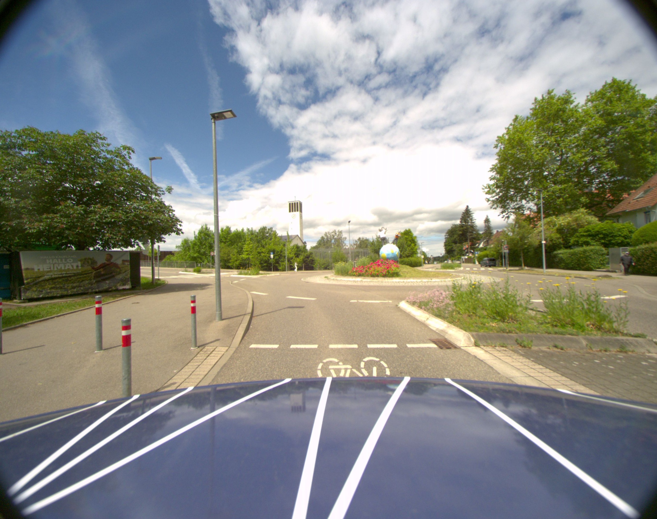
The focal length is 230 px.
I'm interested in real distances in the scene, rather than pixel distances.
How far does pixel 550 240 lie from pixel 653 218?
288 inches

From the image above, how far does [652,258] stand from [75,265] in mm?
33771

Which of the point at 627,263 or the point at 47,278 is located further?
the point at 627,263

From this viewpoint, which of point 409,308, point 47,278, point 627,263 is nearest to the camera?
point 409,308

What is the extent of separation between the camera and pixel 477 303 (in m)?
5.20

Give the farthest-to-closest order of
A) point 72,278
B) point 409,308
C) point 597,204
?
point 597,204 > point 72,278 > point 409,308

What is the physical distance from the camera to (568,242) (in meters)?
27.1

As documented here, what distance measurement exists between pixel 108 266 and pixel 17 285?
9.07ft

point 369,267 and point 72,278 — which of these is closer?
point 72,278

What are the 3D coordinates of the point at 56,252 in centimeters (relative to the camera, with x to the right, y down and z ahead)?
(-1361, -50, 1149)

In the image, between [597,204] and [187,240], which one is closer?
[597,204]

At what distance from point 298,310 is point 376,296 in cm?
379

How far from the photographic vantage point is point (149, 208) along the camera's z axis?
35.2 ft

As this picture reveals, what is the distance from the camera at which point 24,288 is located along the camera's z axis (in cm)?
870

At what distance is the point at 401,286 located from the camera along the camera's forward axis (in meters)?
13.8

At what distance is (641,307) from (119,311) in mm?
16867

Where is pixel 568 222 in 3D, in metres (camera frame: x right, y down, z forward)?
(26.90, -4.46, 26.02)

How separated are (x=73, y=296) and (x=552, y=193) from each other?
145 feet

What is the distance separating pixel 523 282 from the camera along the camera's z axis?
15275mm

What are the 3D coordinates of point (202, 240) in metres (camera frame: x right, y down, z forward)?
(-25.36, -4.36, 46.10)

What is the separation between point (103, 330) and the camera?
219 inches

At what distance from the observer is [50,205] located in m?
9.71

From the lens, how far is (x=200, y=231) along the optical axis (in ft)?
152
